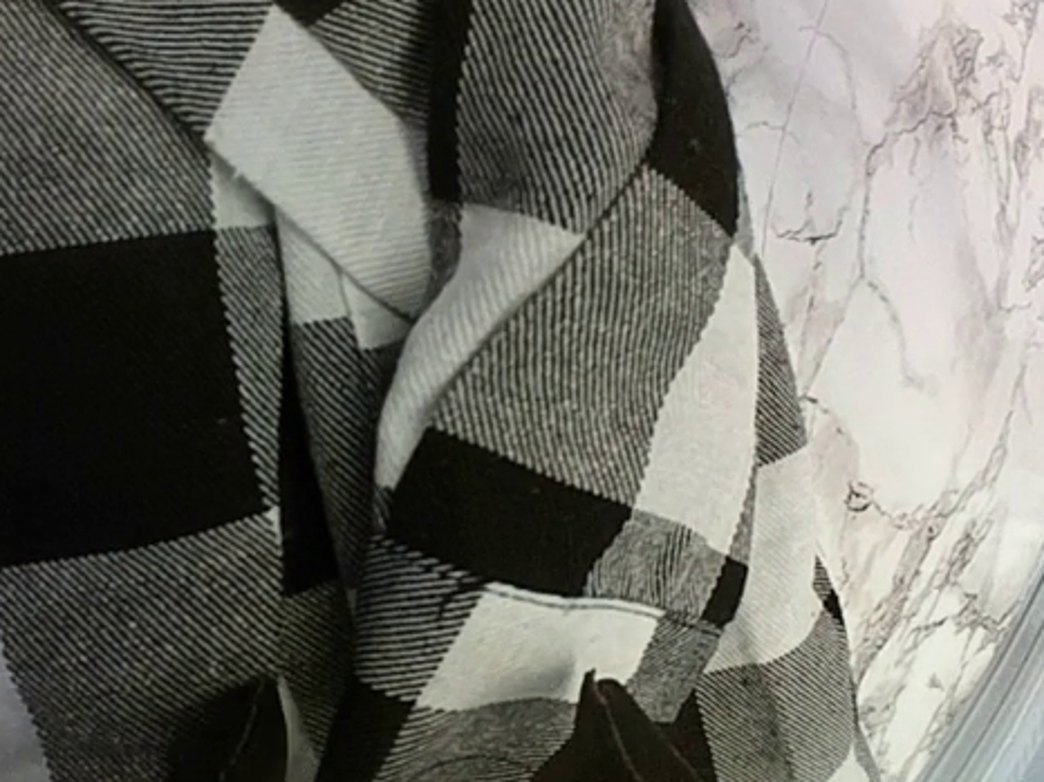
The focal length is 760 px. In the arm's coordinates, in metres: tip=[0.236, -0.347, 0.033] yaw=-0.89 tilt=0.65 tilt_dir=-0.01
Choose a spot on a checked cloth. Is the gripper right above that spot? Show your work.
Checked cloth: at (99, 337)
Where the gripper would land: (431, 719)
Gap right in the picture ≈ -0.040 m
Gap up in the picture ≈ 0.052 m
Picture right, in the arm's axes = (cos(yaw), sin(yaw)) = (cos(-0.89), sin(-0.89)) = (0.629, -0.777)
Picture up, in the arm's axes = (-sin(yaw), cos(yaw)) = (0.777, 0.629)
Move = gap right × picture right + gap up × picture up = -0.040 × (0.629, -0.777) + 0.052 × (0.777, 0.629) = (0.015, 0.064) m
Target = tip + move = (0.236, -0.347) + (0.015, 0.064) = (0.251, -0.283) m
Distance to move = √(0.015² + 0.064²) = 0.066 m
Lined up (within 0.02 m)? 0.066 ≥ 0.02, so no
